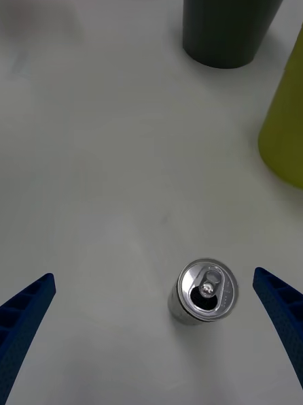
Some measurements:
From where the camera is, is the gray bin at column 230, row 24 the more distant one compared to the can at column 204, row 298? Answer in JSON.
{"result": true}

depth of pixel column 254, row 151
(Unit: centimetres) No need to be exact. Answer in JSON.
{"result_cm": 42}

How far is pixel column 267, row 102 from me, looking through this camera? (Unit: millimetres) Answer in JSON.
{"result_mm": 476}

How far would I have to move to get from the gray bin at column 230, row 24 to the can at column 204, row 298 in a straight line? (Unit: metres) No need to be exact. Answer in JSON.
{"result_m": 0.45}

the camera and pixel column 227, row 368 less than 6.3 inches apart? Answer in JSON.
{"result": false}

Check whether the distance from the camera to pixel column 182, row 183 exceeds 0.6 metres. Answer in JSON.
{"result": false}

